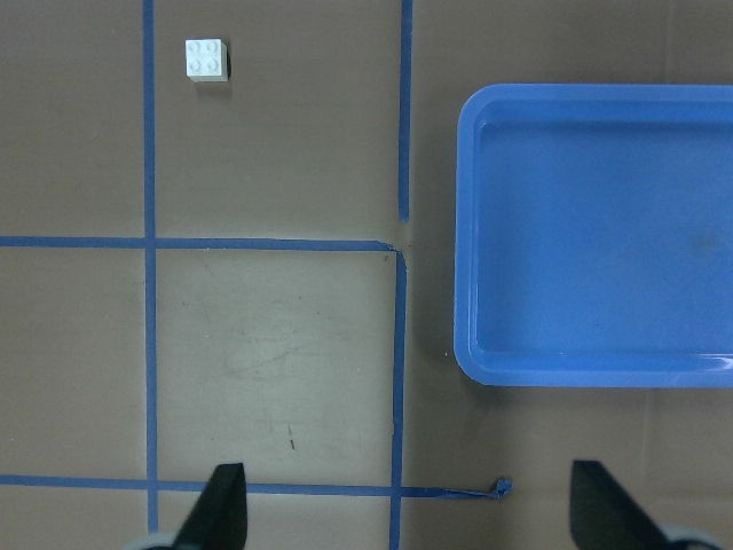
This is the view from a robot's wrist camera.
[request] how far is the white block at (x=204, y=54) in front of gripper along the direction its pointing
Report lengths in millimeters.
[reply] approximately 345 millimeters
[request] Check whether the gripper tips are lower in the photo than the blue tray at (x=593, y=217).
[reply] yes
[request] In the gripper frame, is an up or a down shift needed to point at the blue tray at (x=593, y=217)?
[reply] up
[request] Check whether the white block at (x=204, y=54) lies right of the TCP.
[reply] no
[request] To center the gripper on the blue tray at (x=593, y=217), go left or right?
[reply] right
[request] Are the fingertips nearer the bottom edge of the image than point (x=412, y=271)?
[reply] yes
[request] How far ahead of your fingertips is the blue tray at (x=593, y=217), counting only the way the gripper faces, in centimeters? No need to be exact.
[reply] approximately 35 centimeters
